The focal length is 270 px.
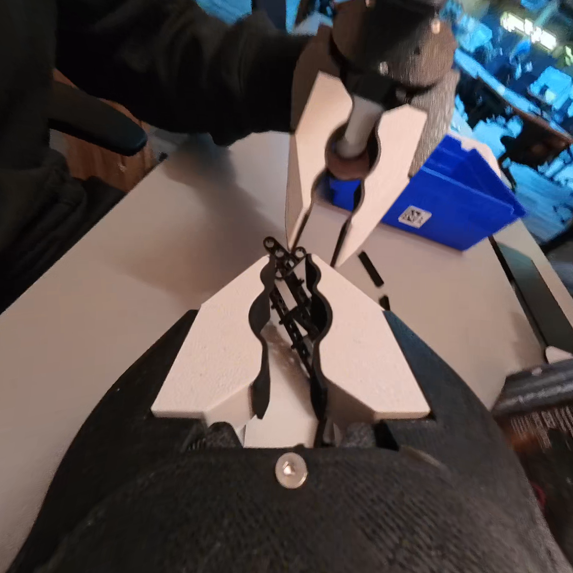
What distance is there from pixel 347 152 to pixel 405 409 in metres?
0.196

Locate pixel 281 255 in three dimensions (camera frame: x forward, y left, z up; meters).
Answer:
(0.151, 0.003, 0.018)

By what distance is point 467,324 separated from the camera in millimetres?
362

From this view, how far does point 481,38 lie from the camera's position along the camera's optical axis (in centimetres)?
429.2

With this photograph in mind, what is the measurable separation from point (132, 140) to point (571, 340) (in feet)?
2.454

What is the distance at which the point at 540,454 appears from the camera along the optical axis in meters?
0.231

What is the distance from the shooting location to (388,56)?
0.497 feet

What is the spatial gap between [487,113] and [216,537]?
4.358 m

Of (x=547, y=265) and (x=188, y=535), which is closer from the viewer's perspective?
(x=188, y=535)

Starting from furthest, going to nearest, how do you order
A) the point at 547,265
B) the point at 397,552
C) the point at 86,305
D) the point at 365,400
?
the point at 547,265 → the point at 86,305 → the point at 365,400 → the point at 397,552

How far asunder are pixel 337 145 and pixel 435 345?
25.1 centimetres

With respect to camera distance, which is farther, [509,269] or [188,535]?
[509,269]

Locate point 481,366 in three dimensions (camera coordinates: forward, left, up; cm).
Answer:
(32.6, -23.5, -9.6)

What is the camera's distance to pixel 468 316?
37.5 cm

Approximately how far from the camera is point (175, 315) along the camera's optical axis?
22.9 centimetres

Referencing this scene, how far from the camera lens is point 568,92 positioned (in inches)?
168.16

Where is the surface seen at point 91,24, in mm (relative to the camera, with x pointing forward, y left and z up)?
(240, 174, 235)

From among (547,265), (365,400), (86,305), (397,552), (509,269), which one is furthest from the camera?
(547,265)

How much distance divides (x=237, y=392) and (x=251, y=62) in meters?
0.282

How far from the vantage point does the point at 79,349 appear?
7.55 inches

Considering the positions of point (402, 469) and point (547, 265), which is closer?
point (402, 469)

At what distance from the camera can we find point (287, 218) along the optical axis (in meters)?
0.157

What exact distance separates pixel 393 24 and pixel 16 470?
0.325m
